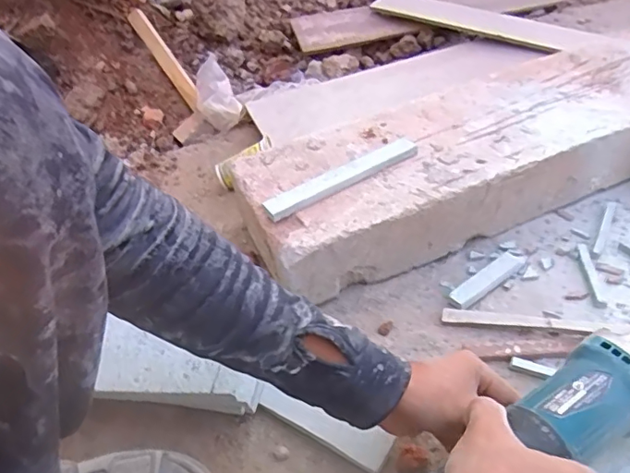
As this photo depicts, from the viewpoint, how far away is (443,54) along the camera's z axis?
103.3 cm

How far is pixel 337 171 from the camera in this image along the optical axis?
24.65 inches

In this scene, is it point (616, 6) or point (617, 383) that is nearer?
point (617, 383)

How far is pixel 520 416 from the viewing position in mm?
357

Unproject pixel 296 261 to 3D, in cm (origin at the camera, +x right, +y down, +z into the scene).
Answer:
(-1.9, 2.6, 55.3)

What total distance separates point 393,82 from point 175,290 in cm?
73.4

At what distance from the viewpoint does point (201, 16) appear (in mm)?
1029

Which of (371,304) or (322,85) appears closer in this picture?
(371,304)

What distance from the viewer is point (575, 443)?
347 mm

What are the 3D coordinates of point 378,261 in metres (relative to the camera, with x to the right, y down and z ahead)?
(0.072, 0.029, 0.608)

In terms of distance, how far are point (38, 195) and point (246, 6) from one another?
103.4 cm

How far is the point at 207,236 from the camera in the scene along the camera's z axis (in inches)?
14.55

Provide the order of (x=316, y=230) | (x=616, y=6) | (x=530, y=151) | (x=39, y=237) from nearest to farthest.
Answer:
(x=39, y=237)
(x=316, y=230)
(x=530, y=151)
(x=616, y=6)

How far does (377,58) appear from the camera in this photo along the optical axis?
109.4 cm

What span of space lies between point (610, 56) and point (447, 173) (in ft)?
1.198

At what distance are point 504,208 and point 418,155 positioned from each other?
12.3 centimetres

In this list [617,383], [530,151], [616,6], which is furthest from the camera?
[616,6]

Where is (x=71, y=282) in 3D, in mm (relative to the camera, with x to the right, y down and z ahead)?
(-98, 18, 216)

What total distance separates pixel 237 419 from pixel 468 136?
0.434 meters

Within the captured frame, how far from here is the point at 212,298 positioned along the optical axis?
1.182 ft

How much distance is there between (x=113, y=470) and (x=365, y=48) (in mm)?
912

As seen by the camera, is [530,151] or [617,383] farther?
[530,151]

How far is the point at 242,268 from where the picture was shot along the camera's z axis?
1.235 ft
